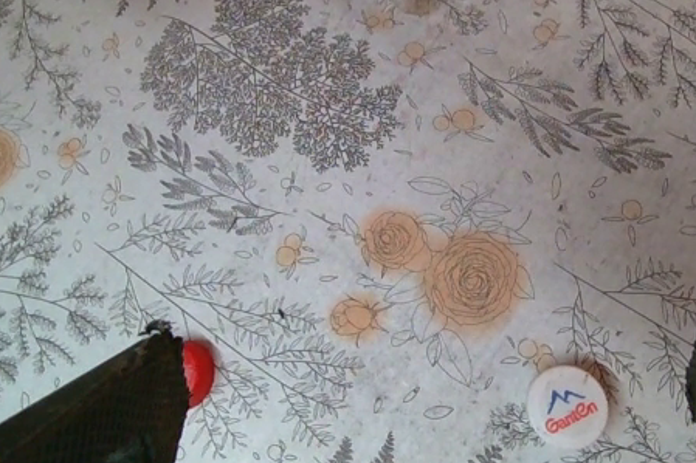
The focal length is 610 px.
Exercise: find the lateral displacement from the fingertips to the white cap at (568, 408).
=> 5.3 centimetres right
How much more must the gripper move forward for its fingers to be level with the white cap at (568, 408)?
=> 9.5 centimetres
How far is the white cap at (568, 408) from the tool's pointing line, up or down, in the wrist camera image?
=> 12.0 centimetres down
